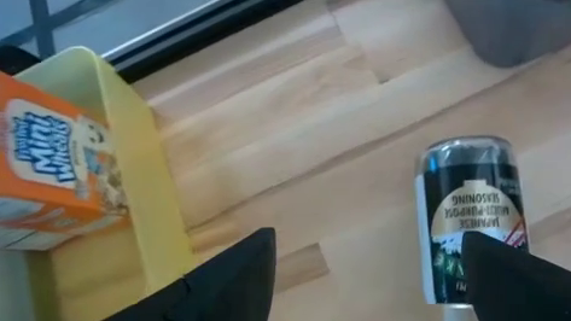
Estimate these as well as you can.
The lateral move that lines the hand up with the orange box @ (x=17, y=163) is 176 millimetres to the left.
